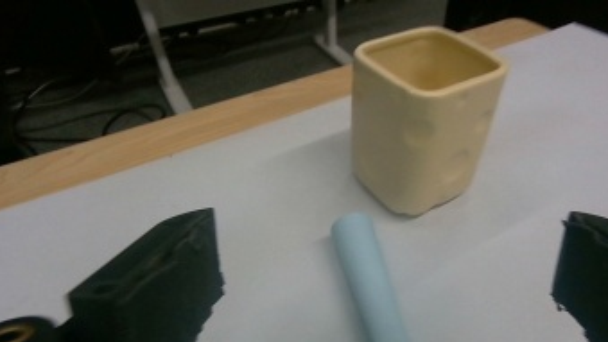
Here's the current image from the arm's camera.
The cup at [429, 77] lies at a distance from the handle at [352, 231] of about 14.1 centimeters.
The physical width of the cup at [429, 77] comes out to 10.1 centimeters.
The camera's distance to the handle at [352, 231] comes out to 26.8 centimeters.
